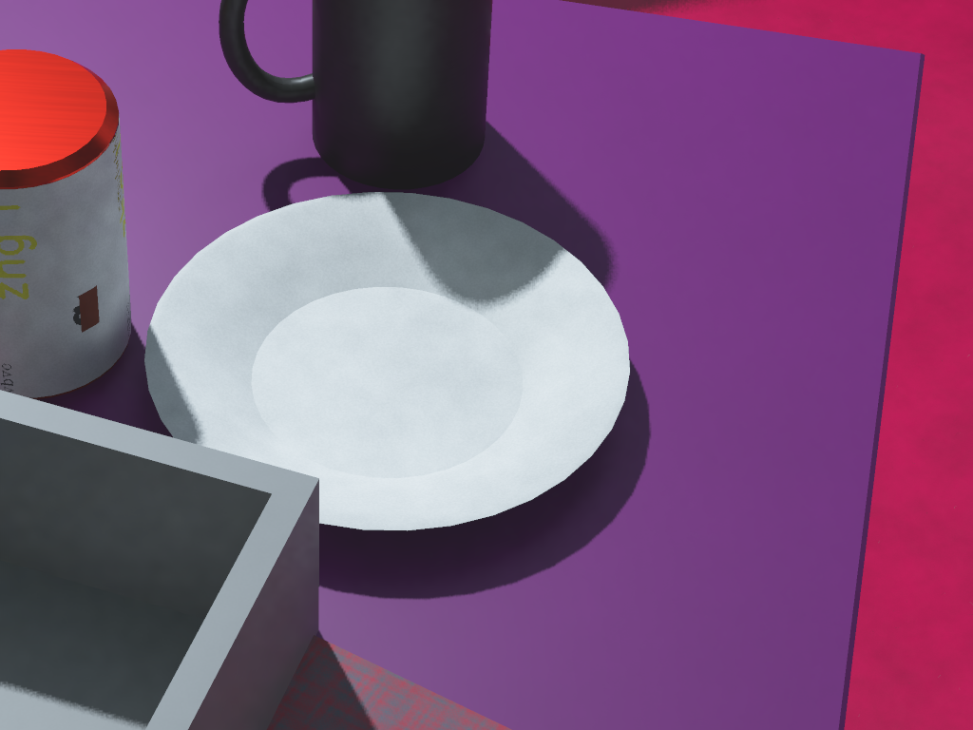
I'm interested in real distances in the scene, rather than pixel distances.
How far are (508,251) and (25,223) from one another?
0.658 ft

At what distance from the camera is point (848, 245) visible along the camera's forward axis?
3.702 ft

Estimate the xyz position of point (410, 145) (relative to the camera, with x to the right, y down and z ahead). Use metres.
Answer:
(-0.030, -0.086, 1.125)

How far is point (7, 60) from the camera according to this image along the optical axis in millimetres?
1013

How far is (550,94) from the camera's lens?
3.896ft

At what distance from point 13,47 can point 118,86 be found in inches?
2.01

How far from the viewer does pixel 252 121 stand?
1.167m

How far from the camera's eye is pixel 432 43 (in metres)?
1.092

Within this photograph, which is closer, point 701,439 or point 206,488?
point 206,488

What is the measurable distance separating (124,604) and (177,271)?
0.171 m

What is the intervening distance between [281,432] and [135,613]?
98 mm

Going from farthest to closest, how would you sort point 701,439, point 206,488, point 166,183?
1. point 166,183
2. point 701,439
3. point 206,488

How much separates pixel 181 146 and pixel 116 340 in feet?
0.426

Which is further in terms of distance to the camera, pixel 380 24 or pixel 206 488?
pixel 380 24

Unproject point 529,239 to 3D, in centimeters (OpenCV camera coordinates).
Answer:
(1.7, -4.8, 109.6)

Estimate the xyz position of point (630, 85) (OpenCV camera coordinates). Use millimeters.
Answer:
(60, -116, 1194)

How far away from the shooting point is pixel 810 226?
1135 mm

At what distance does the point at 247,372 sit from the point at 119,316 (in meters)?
0.051

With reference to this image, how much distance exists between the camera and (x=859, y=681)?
2.040 meters

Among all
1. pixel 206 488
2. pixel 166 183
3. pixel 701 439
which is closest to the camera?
pixel 206 488

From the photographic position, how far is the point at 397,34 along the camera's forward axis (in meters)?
1.086

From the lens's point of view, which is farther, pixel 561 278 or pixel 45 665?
pixel 561 278

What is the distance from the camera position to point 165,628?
3.181 feet
